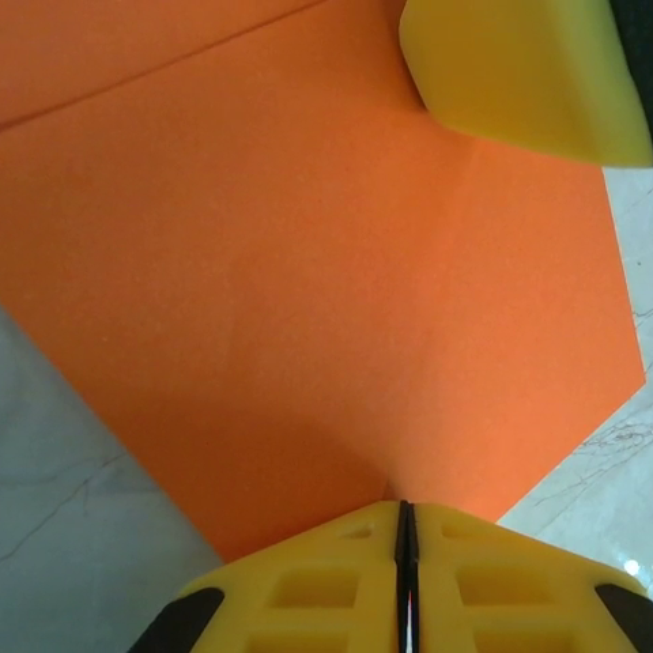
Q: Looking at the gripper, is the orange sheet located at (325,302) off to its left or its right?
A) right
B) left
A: B
